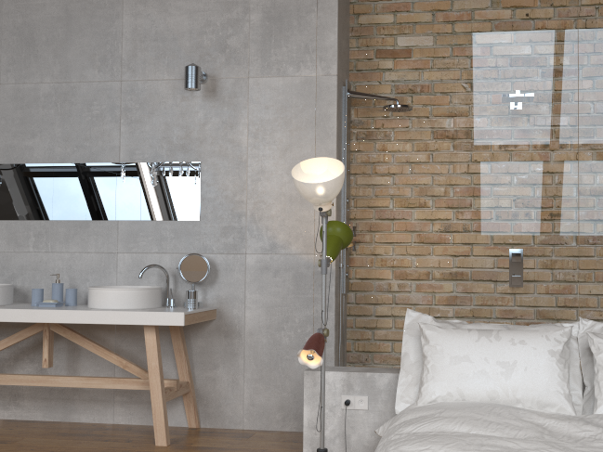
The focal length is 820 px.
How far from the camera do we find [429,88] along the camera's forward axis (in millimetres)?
4407

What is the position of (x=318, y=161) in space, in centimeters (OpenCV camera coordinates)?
(8, -32, 411)

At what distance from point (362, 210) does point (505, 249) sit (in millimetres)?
794

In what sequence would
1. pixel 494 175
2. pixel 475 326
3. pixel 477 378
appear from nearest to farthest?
pixel 477 378, pixel 475 326, pixel 494 175

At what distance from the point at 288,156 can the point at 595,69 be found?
1949 millimetres

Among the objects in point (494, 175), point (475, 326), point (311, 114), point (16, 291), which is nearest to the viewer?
point (475, 326)

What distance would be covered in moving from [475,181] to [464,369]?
1108 mm

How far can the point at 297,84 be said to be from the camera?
523 cm

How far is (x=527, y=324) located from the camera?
4243 mm

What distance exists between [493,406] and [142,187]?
286cm

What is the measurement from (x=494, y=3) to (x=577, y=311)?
66.7 inches

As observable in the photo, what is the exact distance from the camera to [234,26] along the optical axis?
5346 mm

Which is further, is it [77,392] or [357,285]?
[77,392]

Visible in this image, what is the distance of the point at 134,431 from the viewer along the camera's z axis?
5194mm

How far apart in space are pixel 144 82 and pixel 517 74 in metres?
2.47

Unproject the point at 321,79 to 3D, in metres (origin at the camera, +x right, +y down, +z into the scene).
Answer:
(0.11, -0.81, 4.55)

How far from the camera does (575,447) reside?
3082 mm

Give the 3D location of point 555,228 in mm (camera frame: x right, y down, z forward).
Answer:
(1327, 15, 4231)

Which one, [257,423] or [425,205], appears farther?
[257,423]

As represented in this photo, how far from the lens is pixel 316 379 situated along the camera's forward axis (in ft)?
14.0

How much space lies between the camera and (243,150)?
5298 mm

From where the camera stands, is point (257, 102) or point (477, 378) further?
point (257, 102)

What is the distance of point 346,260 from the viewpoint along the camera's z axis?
448 centimetres
